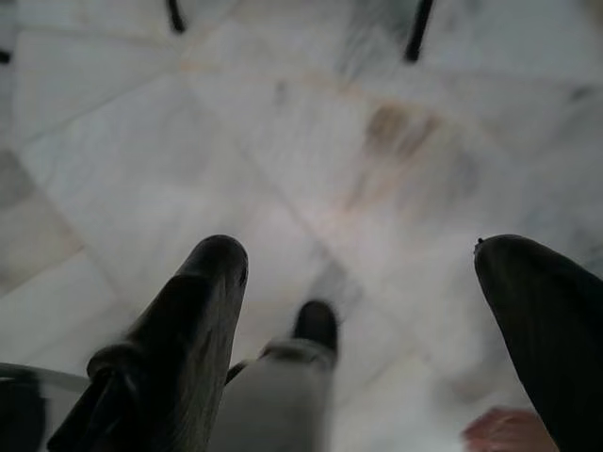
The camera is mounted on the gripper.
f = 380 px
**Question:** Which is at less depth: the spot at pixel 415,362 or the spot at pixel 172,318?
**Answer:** spot at pixel 172,318

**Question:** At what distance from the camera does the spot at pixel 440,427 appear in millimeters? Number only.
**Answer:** 585

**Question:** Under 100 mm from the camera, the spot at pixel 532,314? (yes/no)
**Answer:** Yes.

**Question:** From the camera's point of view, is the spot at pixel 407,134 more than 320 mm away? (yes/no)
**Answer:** Yes.

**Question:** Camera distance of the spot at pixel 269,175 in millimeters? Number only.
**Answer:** 642

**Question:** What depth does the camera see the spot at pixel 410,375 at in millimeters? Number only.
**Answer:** 594

